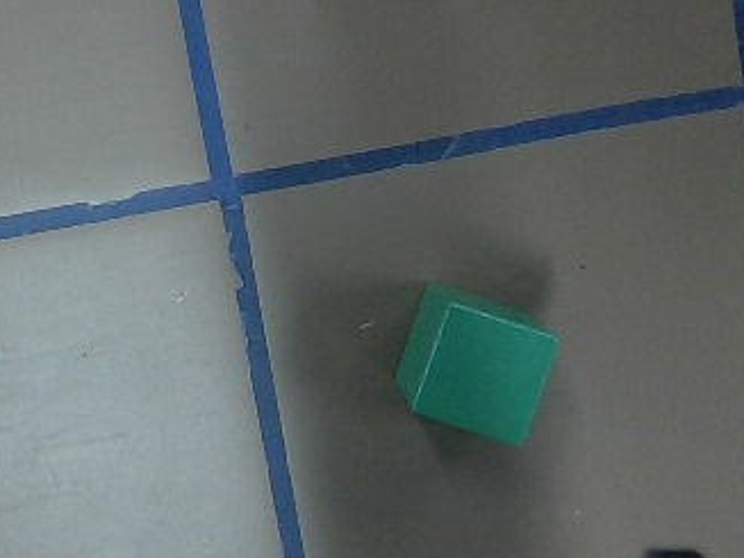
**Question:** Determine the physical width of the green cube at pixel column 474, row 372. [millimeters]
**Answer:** 60

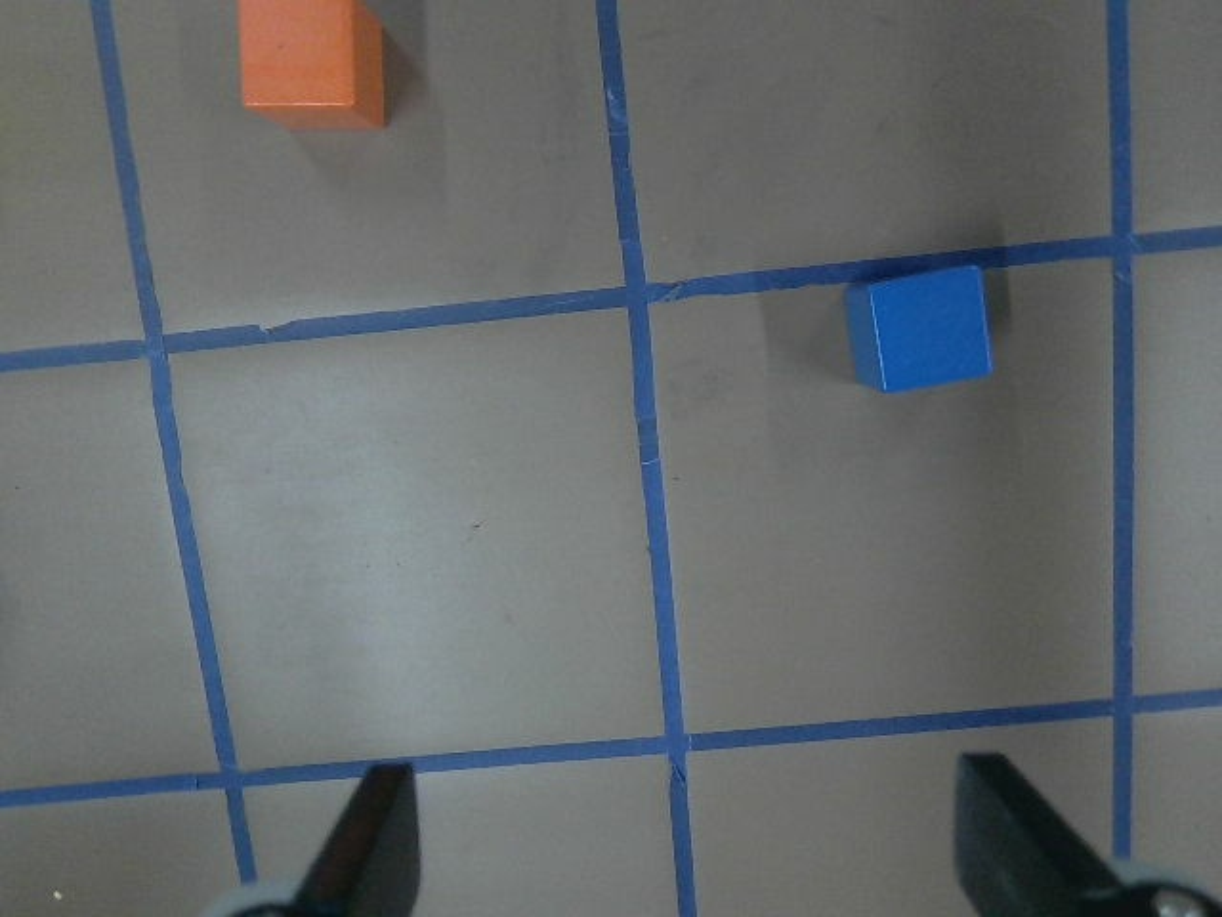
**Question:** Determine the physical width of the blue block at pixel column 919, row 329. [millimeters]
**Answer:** 62

